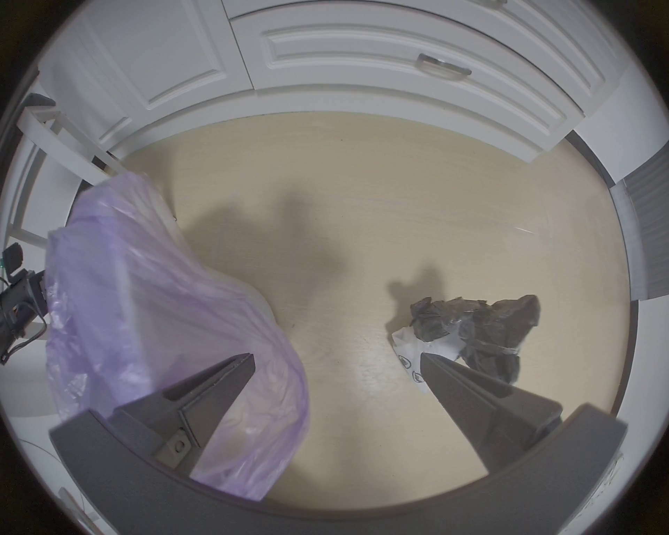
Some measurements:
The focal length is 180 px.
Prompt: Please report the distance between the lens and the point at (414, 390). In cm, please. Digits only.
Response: 25.3

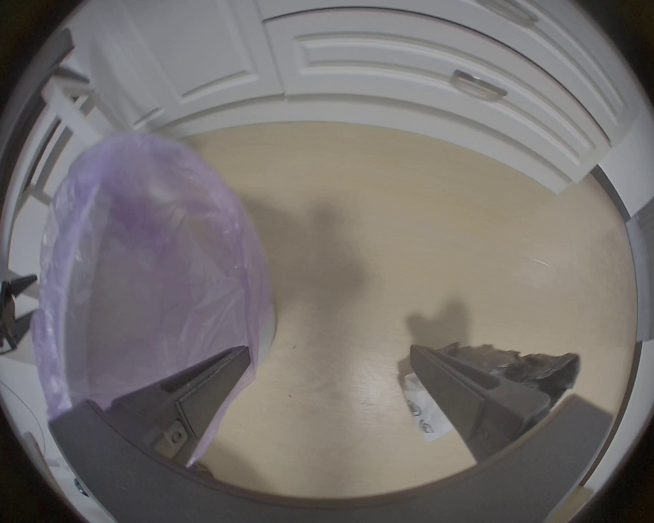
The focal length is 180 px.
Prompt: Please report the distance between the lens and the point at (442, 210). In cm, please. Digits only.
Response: 27.3

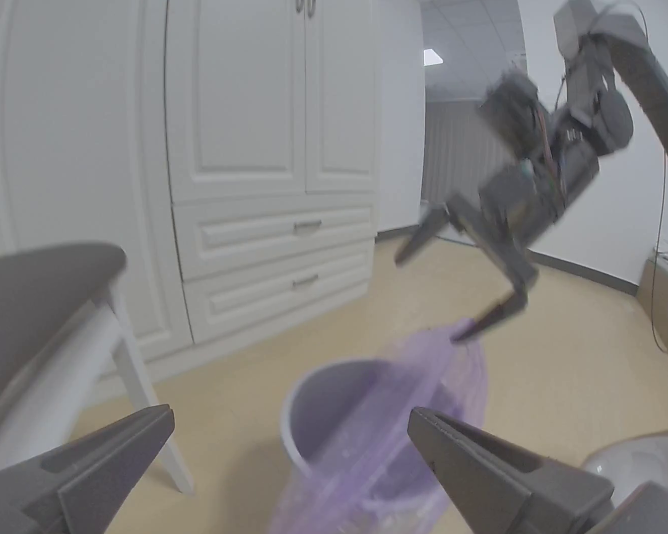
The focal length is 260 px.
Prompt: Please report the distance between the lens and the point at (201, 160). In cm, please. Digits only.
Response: 51.9

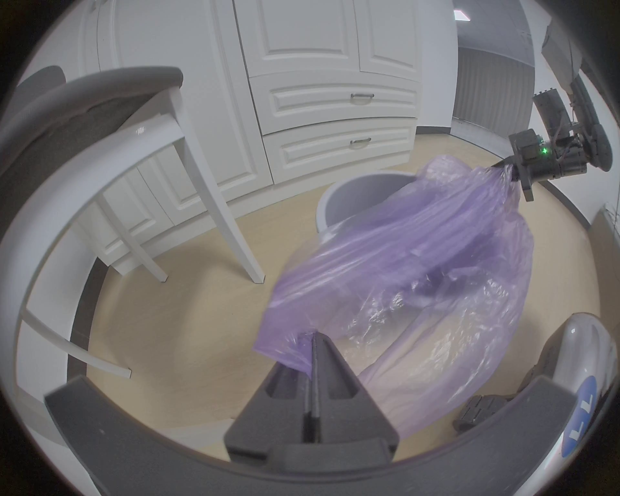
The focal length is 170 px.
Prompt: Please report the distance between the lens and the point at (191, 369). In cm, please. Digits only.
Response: 27.6

